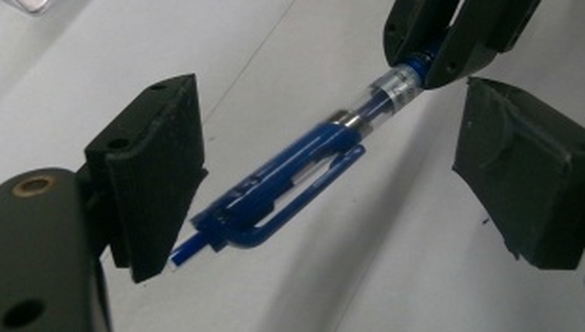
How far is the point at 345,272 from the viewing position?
5.78 inches

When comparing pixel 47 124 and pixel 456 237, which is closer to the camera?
pixel 456 237

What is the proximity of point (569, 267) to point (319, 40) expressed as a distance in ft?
0.464

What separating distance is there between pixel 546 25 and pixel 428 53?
0.088 m

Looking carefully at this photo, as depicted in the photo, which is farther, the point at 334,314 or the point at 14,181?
the point at 334,314

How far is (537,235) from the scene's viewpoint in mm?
81

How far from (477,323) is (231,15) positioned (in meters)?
0.174

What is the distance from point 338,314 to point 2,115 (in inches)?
7.67

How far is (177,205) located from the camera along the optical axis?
98 millimetres

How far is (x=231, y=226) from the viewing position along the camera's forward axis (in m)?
0.104

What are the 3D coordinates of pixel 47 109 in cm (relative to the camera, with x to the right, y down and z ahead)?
(-12.4, -2.9, 20.7)

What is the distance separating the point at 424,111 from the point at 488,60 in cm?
5.0

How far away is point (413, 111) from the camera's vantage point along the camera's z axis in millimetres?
166

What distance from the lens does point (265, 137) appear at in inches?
6.91

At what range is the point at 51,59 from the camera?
0.221 meters

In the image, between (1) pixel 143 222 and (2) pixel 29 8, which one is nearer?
(1) pixel 143 222

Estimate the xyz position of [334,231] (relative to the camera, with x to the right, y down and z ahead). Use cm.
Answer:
(1.6, 2.4, 15.3)

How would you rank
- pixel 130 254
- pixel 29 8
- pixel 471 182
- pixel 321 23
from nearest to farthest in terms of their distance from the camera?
pixel 130 254, pixel 471 182, pixel 321 23, pixel 29 8

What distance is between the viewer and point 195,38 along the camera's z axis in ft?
0.675

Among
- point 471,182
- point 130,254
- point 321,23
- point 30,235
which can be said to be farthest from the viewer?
point 321,23

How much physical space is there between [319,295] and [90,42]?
180 millimetres

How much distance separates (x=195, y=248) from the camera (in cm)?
9.9

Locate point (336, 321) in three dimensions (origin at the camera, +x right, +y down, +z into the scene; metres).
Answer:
(0.015, 0.053, 0.141)
